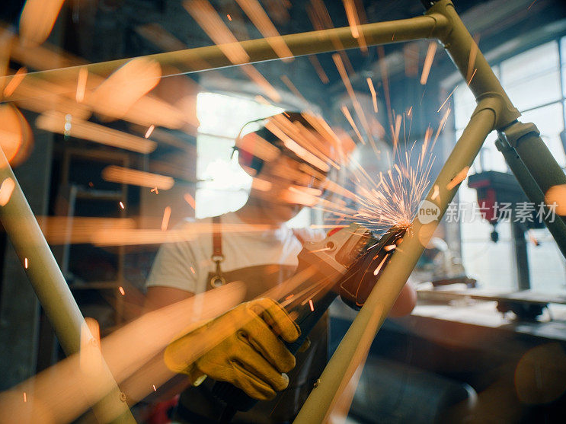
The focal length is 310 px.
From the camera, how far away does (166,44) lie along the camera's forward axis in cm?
277

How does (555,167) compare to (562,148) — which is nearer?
(555,167)

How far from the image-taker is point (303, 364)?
2.97 feet

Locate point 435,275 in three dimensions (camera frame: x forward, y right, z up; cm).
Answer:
(204, 99, -41)

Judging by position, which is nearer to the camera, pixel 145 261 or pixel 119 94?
pixel 119 94

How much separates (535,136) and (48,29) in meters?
2.10

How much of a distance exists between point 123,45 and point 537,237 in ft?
11.3

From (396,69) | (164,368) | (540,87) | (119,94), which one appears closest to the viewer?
(119,94)

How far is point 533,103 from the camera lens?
8.04 ft

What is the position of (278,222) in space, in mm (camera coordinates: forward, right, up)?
(1114, -16, -38)

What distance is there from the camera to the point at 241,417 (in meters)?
0.90

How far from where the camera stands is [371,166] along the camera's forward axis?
365 centimetres

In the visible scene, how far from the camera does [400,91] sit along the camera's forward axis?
3562 mm

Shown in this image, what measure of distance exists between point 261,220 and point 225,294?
0.28 meters

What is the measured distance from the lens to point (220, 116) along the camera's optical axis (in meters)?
3.36

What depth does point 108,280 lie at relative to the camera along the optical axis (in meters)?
2.04

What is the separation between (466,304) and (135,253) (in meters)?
2.37

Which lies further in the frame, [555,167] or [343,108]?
[343,108]

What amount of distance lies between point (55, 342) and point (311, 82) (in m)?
3.65

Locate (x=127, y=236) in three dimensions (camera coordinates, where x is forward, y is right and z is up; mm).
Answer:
(2302, -1139, -179)

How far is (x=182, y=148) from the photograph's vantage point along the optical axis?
2.94 meters

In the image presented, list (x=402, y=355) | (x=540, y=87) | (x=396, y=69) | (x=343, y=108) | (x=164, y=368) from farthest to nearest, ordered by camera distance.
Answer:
(x=343, y=108)
(x=396, y=69)
(x=540, y=87)
(x=402, y=355)
(x=164, y=368)

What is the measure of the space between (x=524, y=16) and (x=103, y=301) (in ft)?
11.7
